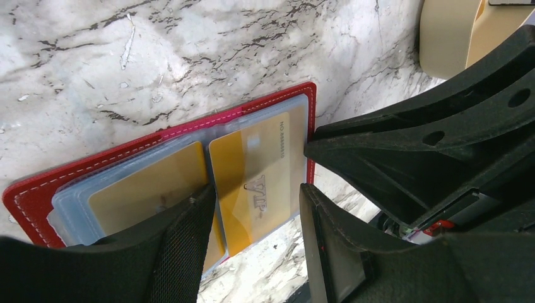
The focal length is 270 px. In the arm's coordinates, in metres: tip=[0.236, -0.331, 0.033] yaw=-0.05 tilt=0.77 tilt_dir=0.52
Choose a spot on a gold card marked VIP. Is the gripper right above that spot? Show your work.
Gold card marked VIP: at (258, 171)
Going straight down, the gripper lands at: (241, 177)
Offset right in the picture ≈ 0.013 m
Offset up in the picture ≈ 0.000 m
Picture right, in the arm's axes = (cos(yaw), sin(yaw)) = (cos(-0.05), sin(-0.05)) = (0.999, -0.050)
Picture up, in the arm's axes = (-sin(yaw), cos(yaw)) = (0.050, 0.999)
Move = offset right × picture right + offset up × picture up = 0.013 × (0.999, -0.050) + 0.000 × (0.050, 0.999) = (0.013, -0.001) m
Target = tip + move = (0.236, -0.331) + (0.013, -0.001) = (0.249, -0.332) m
Length of the move = √(0.013² + (-0.001)²) = 0.013 m
Lined up (within 0.02 m)? 0.013 < 0.02, so yes
